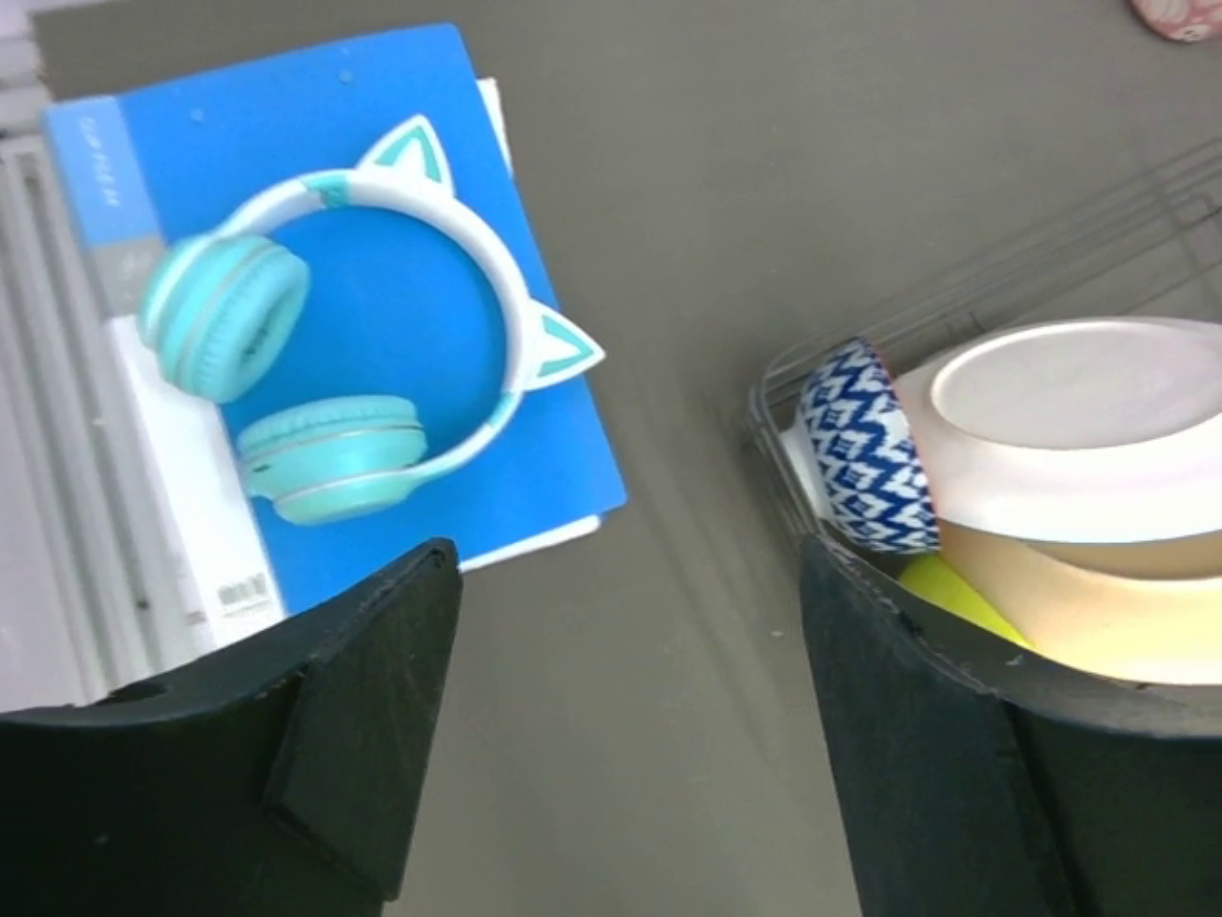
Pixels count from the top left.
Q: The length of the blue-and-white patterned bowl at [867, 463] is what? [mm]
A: 102 millimeters
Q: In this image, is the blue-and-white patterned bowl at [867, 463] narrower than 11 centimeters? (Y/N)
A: Y
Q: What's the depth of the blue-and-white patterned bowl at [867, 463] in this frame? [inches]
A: 13.4 inches
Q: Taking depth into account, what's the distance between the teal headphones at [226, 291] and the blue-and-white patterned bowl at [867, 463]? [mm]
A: 309 millimeters
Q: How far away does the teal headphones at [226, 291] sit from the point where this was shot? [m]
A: 0.348 meters
